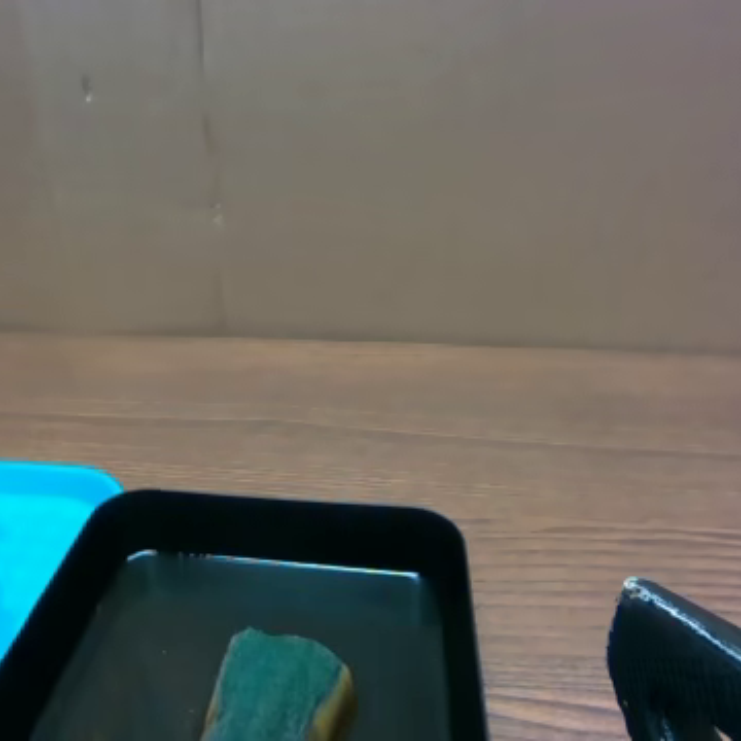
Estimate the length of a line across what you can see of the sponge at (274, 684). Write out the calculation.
True size ≈ 5.4 cm
Edge pixels: (217, 684), (353, 684)
Size in pixels = 353 − 217 = 136 px
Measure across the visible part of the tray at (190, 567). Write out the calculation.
True size ≈ 19.3 cm
Edge pixels: (31, 615), (472, 615)
Size in pixels = 472 − 31 = 441 px
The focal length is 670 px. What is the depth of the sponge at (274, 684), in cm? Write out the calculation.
Depth = focal length × true size ÷ size in pixels = 670 × 5.4 ÷ 136 = 26.6 cm
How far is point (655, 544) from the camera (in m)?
0.372
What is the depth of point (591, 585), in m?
0.346
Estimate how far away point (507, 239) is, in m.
0.575
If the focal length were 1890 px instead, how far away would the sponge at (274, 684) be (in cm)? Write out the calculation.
Depth = focal length × true size ÷ size in pixels = 1890 × 5.4 ÷ 136 = 75.0 cm
